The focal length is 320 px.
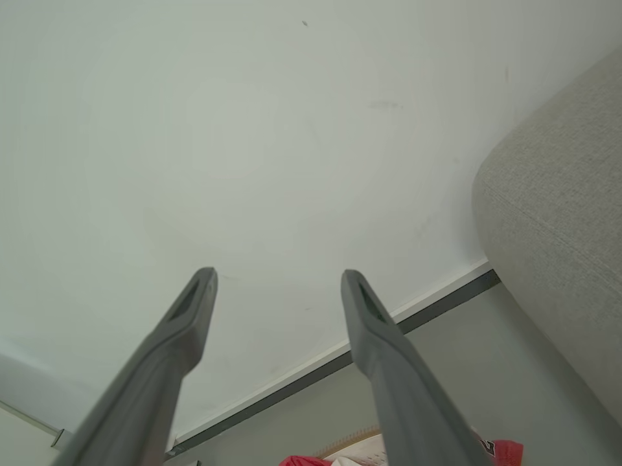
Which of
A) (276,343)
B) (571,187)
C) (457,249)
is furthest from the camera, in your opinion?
(276,343)

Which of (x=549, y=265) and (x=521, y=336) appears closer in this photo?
(x=549, y=265)

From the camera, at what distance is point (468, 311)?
67.3 cm

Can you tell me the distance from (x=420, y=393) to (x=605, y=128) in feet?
1.137

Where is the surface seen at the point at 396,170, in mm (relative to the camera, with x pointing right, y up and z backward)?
(142, 106, -562)

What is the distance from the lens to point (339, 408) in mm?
701

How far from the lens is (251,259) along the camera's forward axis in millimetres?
630

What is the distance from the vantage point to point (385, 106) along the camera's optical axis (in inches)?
20.27

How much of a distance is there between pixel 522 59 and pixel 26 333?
3.845 feet

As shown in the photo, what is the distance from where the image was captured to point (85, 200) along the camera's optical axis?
0.561 meters

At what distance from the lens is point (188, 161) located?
537 millimetres

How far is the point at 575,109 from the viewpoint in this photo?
0.334m

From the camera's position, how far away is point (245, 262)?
634 millimetres

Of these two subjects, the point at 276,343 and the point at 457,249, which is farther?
the point at 276,343

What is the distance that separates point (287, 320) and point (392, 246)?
11.14 inches

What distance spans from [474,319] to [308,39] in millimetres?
591

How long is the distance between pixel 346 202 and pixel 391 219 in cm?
9.2

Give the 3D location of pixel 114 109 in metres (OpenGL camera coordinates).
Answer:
(-0.319, 0.201, -0.494)

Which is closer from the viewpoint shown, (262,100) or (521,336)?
(262,100)

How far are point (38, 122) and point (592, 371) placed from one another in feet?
2.613

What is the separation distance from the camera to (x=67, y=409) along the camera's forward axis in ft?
2.797

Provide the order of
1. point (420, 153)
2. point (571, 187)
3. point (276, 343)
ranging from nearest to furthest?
1. point (571, 187)
2. point (420, 153)
3. point (276, 343)

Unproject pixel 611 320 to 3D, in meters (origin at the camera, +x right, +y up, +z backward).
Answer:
(0.214, -0.062, -0.229)
